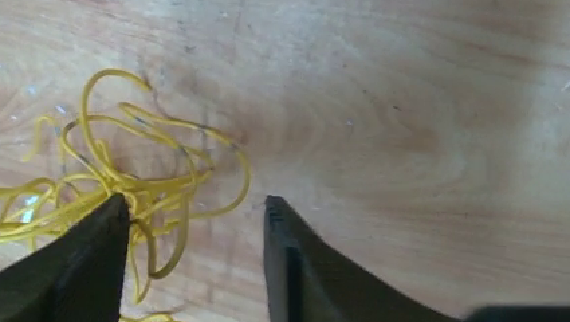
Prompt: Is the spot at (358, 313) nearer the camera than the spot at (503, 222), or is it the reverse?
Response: The spot at (358, 313) is the nearer one.

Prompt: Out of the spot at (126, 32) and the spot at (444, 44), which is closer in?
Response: the spot at (444, 44)

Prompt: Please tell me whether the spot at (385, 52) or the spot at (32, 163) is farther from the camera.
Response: The spot at (32, 163) is further away.

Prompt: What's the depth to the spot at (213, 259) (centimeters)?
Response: It's 18.7 centimeters away.

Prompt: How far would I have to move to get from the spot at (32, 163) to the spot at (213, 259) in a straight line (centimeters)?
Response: Best guess: 8.0 centimeters.

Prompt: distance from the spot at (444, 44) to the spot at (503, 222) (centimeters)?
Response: They're about 4.5 centimeters apart.

